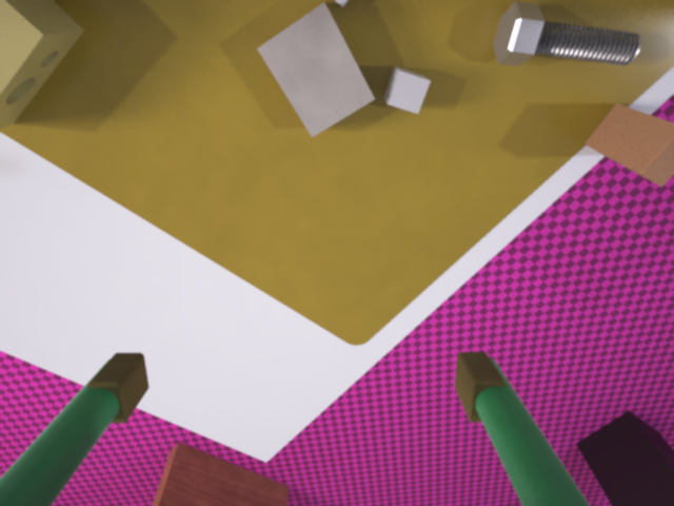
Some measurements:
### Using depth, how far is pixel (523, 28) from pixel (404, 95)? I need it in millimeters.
79 millimetres

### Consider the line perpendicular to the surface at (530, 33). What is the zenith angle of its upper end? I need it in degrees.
0°

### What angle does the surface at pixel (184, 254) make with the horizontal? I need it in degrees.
0°

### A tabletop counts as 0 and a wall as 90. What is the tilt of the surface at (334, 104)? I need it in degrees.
0°

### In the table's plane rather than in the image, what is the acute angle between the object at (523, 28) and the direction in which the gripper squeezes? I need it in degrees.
6°

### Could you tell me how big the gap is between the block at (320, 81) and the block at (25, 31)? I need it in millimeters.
114 millimetres

